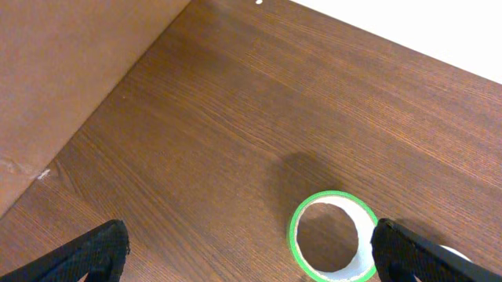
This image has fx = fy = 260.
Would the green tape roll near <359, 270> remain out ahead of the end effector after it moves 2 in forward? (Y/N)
Y.
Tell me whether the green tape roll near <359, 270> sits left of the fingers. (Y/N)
N.
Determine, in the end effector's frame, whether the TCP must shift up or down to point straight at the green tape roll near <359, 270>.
Down.
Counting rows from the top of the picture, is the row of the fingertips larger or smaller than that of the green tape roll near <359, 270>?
Smaller.
